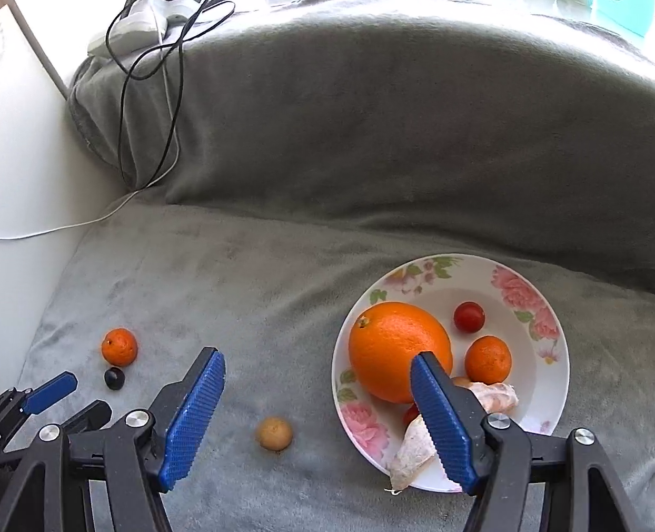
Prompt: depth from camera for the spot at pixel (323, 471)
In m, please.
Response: 0.207

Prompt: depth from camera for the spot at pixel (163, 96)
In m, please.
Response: 0.268

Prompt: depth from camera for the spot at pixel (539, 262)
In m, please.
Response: 0.259

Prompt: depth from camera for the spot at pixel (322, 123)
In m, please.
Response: 0.250

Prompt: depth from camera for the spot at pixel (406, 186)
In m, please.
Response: 0.280

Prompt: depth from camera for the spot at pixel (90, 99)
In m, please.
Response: 0.288

